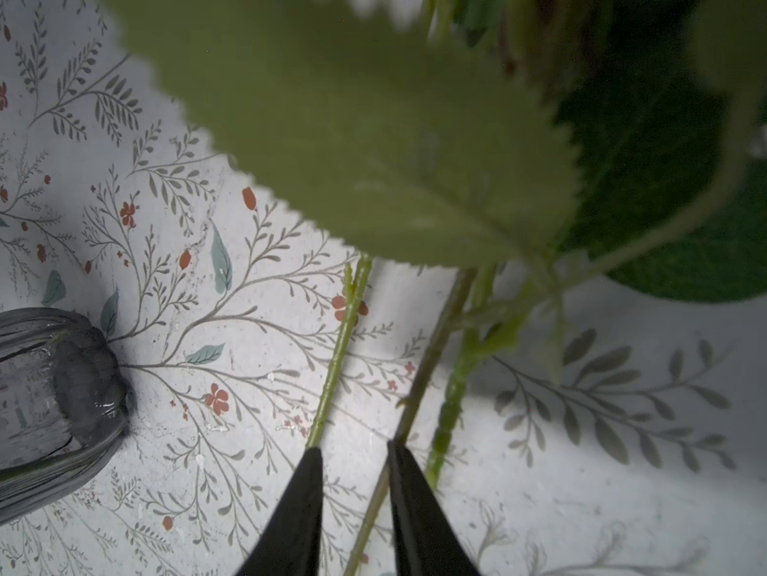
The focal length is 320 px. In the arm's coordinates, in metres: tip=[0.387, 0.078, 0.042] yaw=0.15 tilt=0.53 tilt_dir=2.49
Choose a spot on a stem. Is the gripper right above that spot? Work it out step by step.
Stem: at (362, 272)
Going straight down, the gripper lands at: (394, 414)
Gap right in the image ≈ -0.013 m
Gap up in the image ≈ 0.052 m
Image right, in the arm's axes = (cos(yaw), sin(yaw)) = (cos(0.15), sin(0.15)) = (0.989, 0.149)
Image up, in the arm's axes = (-sin(yaw), cos(yaw)) = (-0.149, 0.989)
Move = gap right · image right + gap up · image up = -0.013 · (0.989, 0.149) + 0.052 · (-0.149, 0.989) = (-0.021, 0.049) m
New position = tip + move = (0.387, 0.078) + (-0.021, 0.049) = (0.366, 0.127) m
Distance to move = √((-0.021)² + 0.049²) = 0.053 m
Lined up (within 0.02 m)? 0.053 ≥ 0.02, so no
